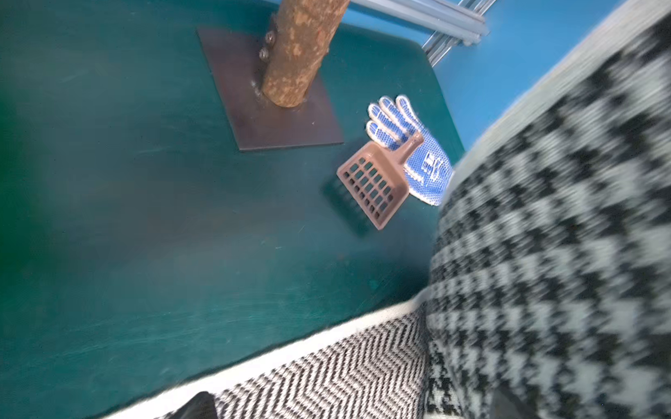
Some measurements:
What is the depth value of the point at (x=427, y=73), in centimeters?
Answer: 53.0cm
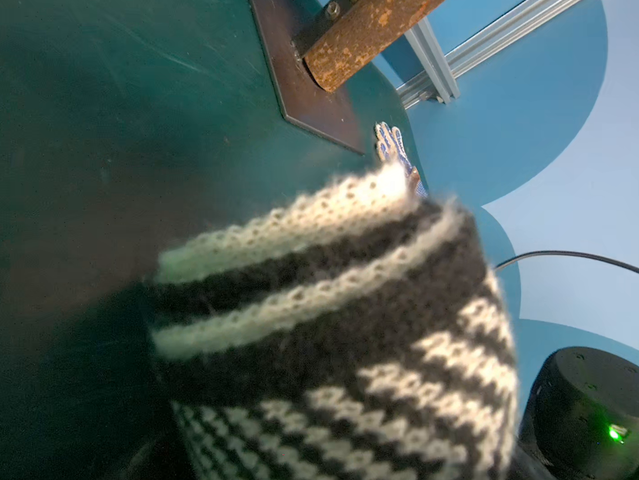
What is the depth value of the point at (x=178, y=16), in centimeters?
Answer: 16.7cm
